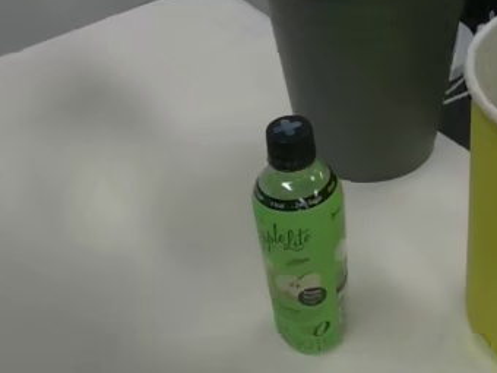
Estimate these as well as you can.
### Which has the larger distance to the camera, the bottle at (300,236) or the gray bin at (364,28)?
The gray bin

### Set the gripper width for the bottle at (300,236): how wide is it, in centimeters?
About 6.1 centimeters

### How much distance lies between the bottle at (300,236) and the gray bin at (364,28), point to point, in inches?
About 8.2 inches

